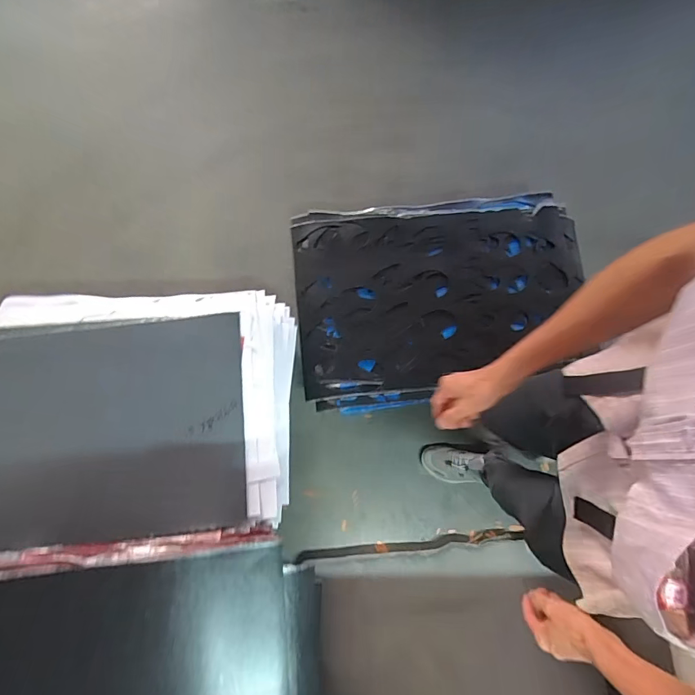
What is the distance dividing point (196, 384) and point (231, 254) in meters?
0.626

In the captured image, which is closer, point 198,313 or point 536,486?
point 536,486

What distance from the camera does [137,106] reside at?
176.2 cm

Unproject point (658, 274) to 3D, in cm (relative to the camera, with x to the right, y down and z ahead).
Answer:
(31.5, -7.5, 43.2)

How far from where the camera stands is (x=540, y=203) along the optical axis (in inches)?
53.78

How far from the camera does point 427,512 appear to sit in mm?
1327

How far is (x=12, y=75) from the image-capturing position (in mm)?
1765

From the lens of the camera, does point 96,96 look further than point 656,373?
Yes

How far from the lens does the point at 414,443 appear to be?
141.0 cm

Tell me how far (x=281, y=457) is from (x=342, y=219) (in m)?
0.775

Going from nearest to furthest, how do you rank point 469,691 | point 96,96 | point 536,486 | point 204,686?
point 204,686, point 536,486, point 469,691, point 96,96

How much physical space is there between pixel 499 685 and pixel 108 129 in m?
2.421

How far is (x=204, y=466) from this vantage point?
1075 millimetres

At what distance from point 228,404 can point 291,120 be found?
1164 millimetres

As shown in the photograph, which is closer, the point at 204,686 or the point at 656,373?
the point at 656,373

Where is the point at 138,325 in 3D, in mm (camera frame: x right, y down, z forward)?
(-592, -63, 1203)

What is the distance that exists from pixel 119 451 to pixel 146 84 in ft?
4.922

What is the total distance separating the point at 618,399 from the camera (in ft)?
1.948

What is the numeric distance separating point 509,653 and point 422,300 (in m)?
1.031

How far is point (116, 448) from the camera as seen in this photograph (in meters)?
1.077

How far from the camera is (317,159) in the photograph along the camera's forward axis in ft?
5.932

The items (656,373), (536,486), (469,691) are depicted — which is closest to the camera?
(656,373)

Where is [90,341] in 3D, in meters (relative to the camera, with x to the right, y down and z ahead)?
(-0.716, -0.017, 1.188)
